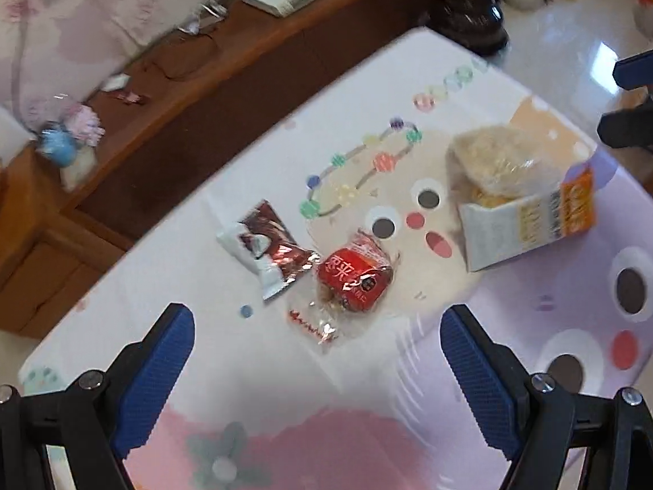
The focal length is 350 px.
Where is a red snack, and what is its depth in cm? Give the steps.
Position in the image: (358, 272)
Edge pixels: (337, 250), (379, 298)
Apparent size = √((379 − 337)² + (298 − 250)²) = 64 px
Actual size ≈ 4.4 cm
Distance = focal length × actual size ÷ apparent size = 350 × 4.4 ÷ 64 = 24.1 cm
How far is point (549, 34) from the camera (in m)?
1.159
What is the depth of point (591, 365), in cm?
18.6
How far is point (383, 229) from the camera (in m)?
0.271
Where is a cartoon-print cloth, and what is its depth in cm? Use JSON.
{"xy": [288, 455], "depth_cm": 21.4}
